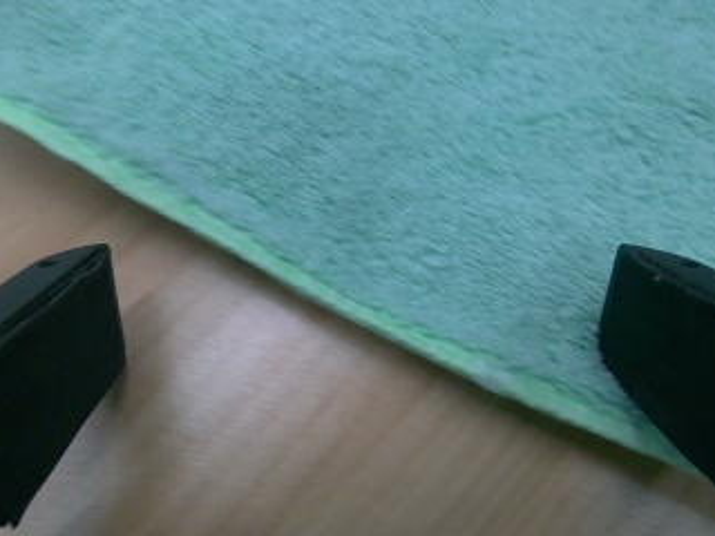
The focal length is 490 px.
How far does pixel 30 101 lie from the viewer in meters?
0.109

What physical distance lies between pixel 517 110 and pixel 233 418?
8.8 cm

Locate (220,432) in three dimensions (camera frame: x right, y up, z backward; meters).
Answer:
(-0.026, -0.031, -0.090)

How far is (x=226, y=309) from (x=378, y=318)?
3.2cm

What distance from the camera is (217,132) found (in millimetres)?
100

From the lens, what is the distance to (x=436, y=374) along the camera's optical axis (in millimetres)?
95

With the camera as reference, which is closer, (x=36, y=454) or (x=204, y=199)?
(x=36, y=454)

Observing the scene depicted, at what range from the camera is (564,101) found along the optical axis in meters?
0.109

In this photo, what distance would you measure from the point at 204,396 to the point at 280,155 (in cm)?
5.0

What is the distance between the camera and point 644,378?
0.260ft

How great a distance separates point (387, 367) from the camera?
0.321 ft

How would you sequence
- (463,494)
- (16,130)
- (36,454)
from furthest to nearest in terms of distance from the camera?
1. (16,130)
2. (463,494)
3. (36,454)

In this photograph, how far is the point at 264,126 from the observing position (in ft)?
0.330

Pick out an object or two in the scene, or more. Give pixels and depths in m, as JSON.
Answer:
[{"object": "cloth", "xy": [481, 144], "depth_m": 0.104}]

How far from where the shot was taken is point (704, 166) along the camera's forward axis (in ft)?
0.344

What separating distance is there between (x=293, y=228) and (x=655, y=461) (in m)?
0.076

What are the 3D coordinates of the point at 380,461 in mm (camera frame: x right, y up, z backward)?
(4, -36, -91)

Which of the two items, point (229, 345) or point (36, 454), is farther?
point (229, 345)
